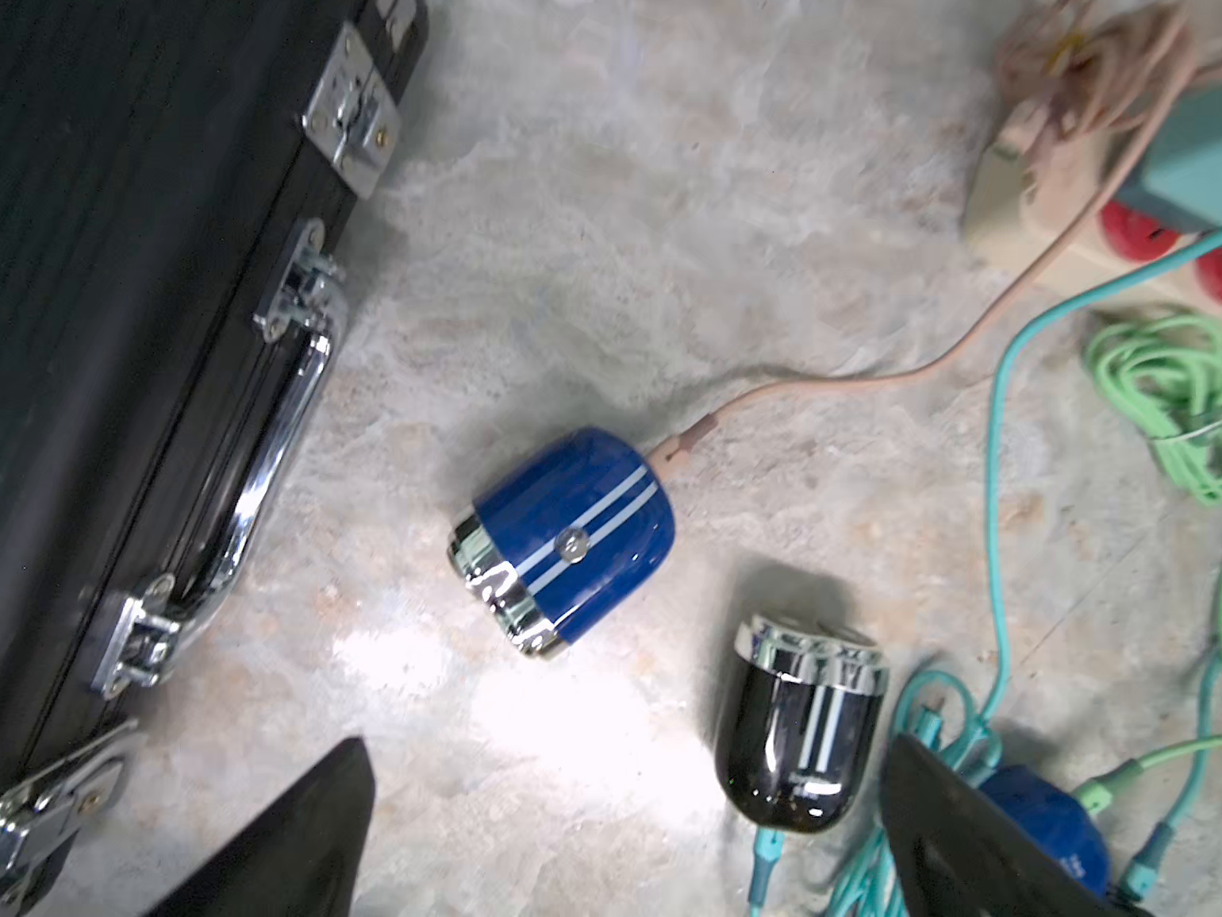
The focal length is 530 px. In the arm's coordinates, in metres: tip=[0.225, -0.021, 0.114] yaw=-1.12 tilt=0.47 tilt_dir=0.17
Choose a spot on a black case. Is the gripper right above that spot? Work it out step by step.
Black case: pixel (82, 294)
Where the gripper would land: (592, 608)
Gap right in the picture ~ -0.124 m
Gap up in the picture ~ 0.084 m
Picture right, in the arm's axes = (cos(yaw), sin(yaw)) = (cos(-1.12), sin(-1.12)) = (0.436, -0.900)
Picture up, in the arm's axes = (-sin(yaw), cos(yaw)) = (0.900, 0.436)
Move = gap right * picture right + gap up * picture up = -0.124 * (0.436, -0.900) + 0.084 * (0.900, 0.436) = (0.022, 0.148) m
Target = tip + move = (0.225, -0.021) + (0.022, 0.148) = (0.247, 0.127) m
Length of the move = sqrt(0.022**2 + 0.148**2) = 0.150 m
Lined up (within 0.02 m)? 0.150 >= 0.02, so no
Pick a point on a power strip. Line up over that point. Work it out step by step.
Power strip: pixel (1008, 191)
Where the gripper would land: (592, 608)
Gap right in the picture ~ 0.158 m
Gap up in the picture ~ 0.139 m
Picture right, in the arm's axes = (cos(yaw), sin(yaw)) = (cos(-1.12), sin(-1.12)) = (0.436, -0.900)
Picture up, in the arm's axes = (-sin(yaw), cos(yaw)) = (0.900, 0.436)
Move = gap right * picture right + gap up * picture up = 0.158 * (0.436, -0.900) + 0.139 * (0.900, 0.436) = (0.194, -0.082) m
Target = tip + move = (0.225, -0.021) + (0.194, -0.082) = (0.419, -0.103) m
Length of the move = sqrt(0.194**2 + (-0.082)**2) = 0.211 m
Lined up before moving (within 0.02 m)? 0.211 >= 0.02, so no
